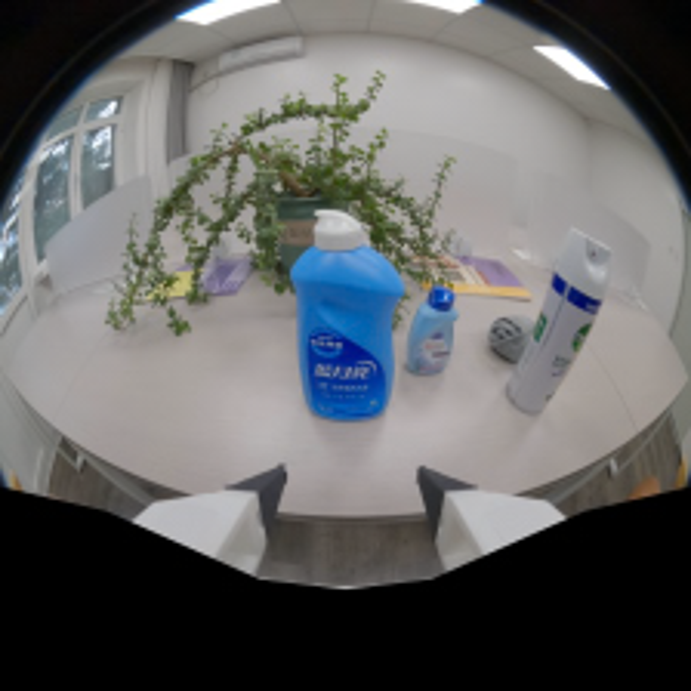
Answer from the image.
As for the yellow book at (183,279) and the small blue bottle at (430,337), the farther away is the yellow book.
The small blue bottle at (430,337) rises 107 millimetres from the table.
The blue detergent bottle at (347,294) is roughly 69 millimetres across.
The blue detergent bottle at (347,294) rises 190 millimetres from the table.
